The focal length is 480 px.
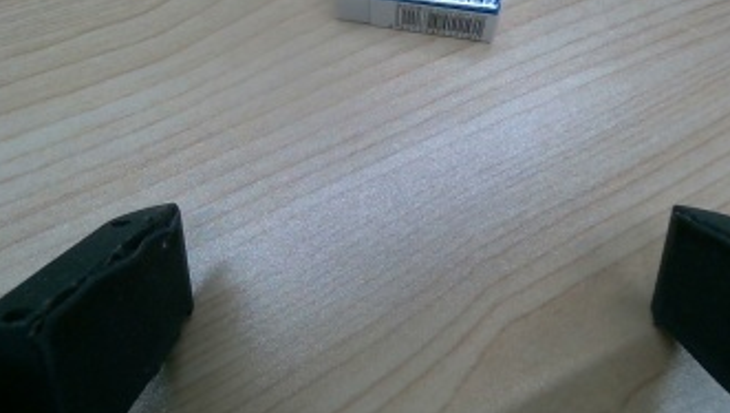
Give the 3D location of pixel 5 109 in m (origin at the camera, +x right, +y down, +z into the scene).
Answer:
(-0.089, -0.024, 0.118)

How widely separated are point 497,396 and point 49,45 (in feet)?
0.457

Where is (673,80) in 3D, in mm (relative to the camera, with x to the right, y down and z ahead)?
(79, -32, 120)

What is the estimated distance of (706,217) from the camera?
7.5 centimetres

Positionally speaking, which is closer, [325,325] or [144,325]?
[144,325]

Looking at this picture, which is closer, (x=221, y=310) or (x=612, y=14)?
(x=221, y=310)

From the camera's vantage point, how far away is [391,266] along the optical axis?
0.100 metres

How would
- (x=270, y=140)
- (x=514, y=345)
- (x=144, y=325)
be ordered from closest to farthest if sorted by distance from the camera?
(x=144, y=325), (x=514, y=345), (x=270, y=140)

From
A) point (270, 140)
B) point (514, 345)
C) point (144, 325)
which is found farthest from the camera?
point (270, 140)

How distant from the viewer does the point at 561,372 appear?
0.091 meters

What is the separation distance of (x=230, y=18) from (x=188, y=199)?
0.180 feet

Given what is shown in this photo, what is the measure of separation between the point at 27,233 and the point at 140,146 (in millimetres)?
30

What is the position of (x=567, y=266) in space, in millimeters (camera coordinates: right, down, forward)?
(43, 12, 100)

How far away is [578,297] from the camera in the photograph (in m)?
0.097

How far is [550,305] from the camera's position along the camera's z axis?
0.096m

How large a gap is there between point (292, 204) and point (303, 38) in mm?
49

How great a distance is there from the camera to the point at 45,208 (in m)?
0.106

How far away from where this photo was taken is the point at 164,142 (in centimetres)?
11.3

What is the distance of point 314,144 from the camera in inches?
4.43

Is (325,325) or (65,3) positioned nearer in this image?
(325,325)

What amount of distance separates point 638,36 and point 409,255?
8.9 centimetres

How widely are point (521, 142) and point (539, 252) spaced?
0.090 ft

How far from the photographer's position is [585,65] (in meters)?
0.122
